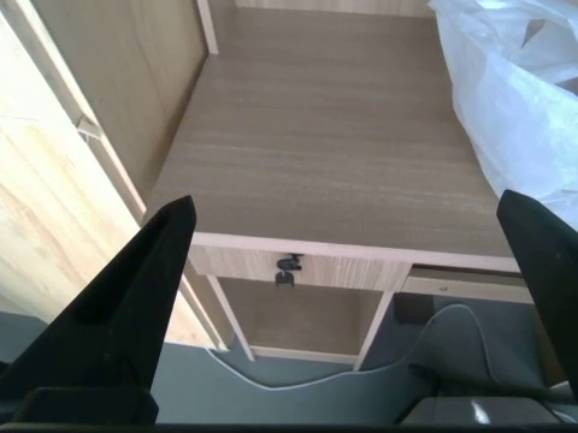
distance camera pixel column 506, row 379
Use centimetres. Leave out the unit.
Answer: 99.9
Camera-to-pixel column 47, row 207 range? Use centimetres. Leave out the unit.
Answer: 53.1
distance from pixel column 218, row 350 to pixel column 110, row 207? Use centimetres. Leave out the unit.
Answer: 66.9
